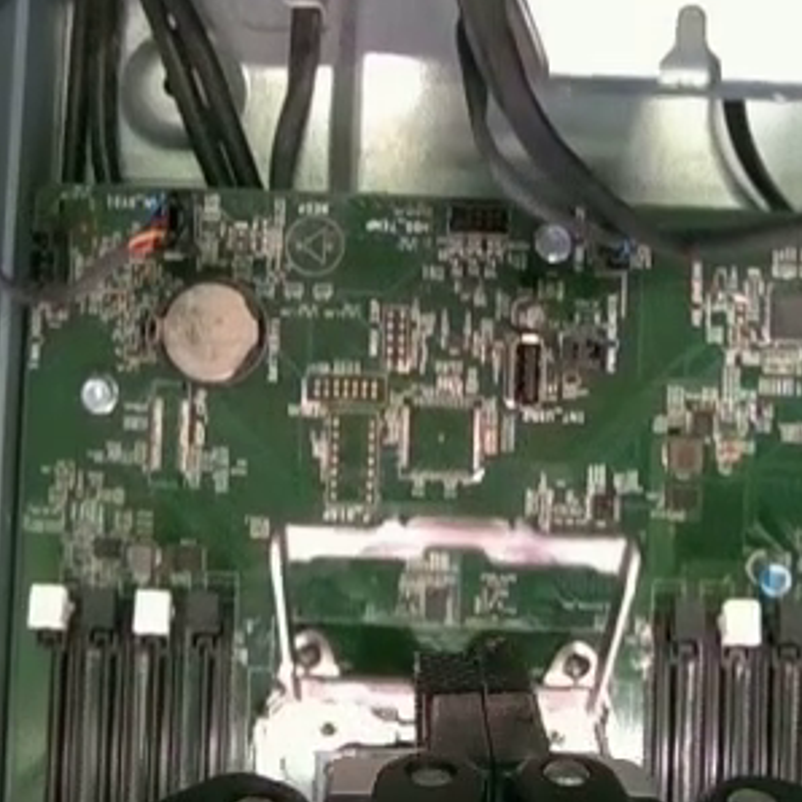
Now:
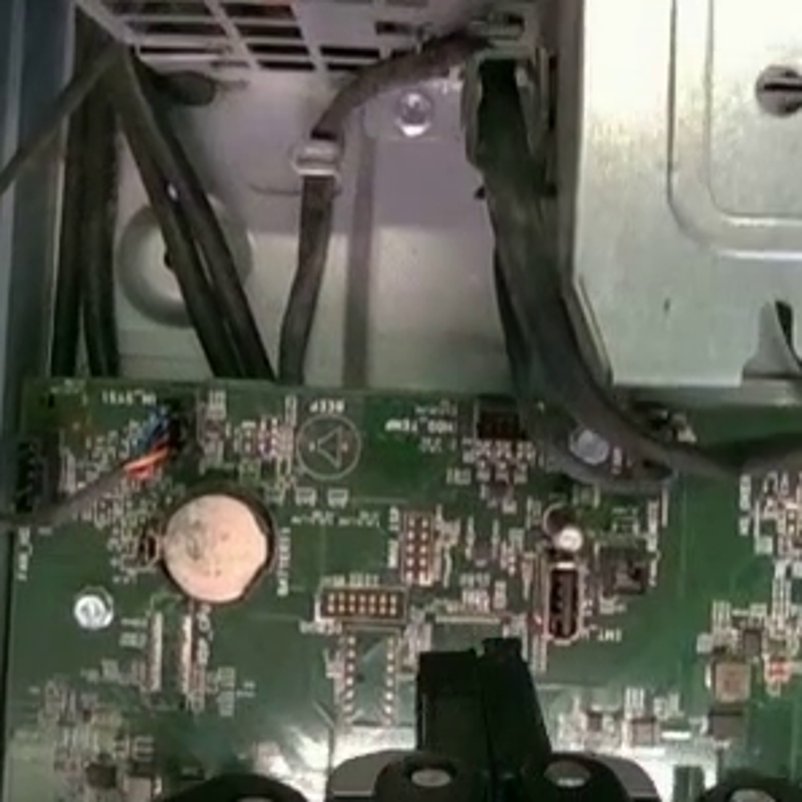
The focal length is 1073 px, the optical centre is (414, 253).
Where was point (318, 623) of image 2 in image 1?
[305, 406]
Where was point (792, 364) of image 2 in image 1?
[706, 60]
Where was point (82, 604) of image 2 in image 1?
[88, 388]
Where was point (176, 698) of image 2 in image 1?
[175, 475]
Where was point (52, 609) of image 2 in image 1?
[61, 395]
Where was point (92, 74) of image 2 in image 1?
out of view
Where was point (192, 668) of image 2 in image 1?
[189, 448]
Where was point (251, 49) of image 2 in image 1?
out of view
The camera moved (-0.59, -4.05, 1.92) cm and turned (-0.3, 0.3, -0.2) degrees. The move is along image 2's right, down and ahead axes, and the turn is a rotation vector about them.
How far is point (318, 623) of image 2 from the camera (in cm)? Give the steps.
Same point in image 1: (305, 406)
Lens distortion: small
With the camera's turn undone = (305, 406) rotated by (0.3, -0.3, 0.2) degrees = (299, 400)
Shift in y = 400 − 623 = -223 px
Pixels from centre = 400 − 253 = 147 px
Depth = (focal length × move down − pixels from centre × move ahead) ÷ shift = (1073 × (-4.05) − 147 × 1.92) ÷ (-223) = (-4345.65 − 282.24) ÷ (-223) = -4627.89 ÷ (-223) = 20.8 cm
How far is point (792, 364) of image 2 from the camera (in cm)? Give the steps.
Same point in image 1: (706, 60)
Lens distortion: small
With the camera's turn undone = (706, 60) rotated by (0.3, -0.3, 0.2) degrees = (701, 55)
Shift in y = 55 − 364 = -309 px
Pixels from centre = 55 − 253 = -198 px
Depth = (focal length × move down − pixels from centre × move ahead) ÷ shift = (1073 × (-4.05) − (-198) × 1.92) ÷ (-309) = (-4345.65 − (-380.16)) ÷ (-309) = -3965.49 ÷ (-309) = 12.8 cm
